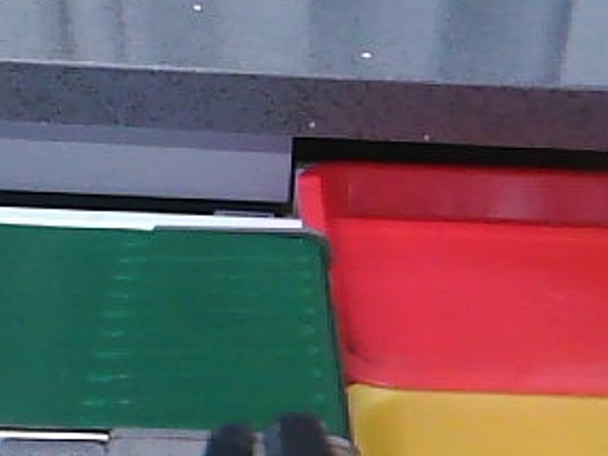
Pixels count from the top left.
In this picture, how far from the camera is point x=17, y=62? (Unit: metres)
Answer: 0.597m
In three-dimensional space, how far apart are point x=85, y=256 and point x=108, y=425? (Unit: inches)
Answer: 4.7in
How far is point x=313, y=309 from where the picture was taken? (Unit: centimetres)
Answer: 40.2cm
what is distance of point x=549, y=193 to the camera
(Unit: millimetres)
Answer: 644mm
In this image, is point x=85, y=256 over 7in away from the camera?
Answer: yes
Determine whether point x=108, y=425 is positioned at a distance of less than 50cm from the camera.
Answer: yes
